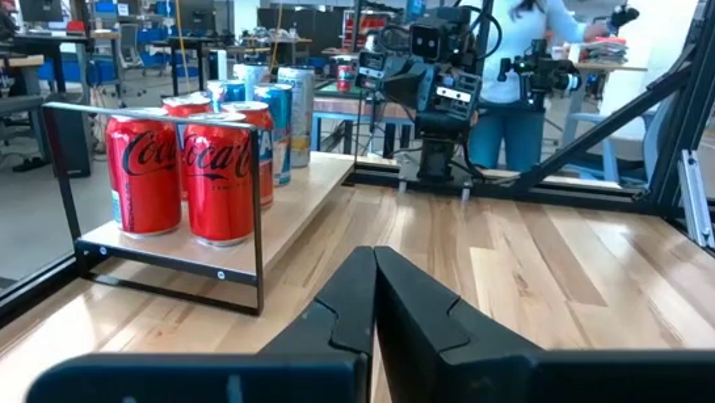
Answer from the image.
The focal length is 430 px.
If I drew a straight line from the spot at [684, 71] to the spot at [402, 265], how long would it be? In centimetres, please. 75.9 cm
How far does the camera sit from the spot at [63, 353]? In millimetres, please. 328 mm
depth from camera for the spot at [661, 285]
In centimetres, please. 50.2 cm
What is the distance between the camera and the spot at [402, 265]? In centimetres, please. 9.2 cm
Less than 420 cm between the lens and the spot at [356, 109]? Yes
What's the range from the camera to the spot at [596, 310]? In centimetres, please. 44.7 cm
